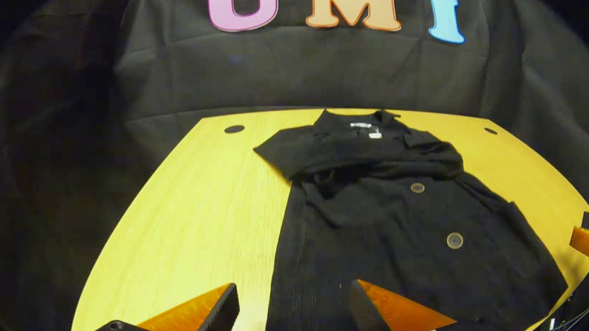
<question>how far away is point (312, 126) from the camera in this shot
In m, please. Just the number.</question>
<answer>0.519</answer>
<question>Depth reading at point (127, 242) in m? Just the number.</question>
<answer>0.236</answer>
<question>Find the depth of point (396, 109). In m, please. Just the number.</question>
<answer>0.793</answer>
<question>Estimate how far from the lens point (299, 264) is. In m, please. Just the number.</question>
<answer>0.207</answer>
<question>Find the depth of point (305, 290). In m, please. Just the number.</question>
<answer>0.180</answer>
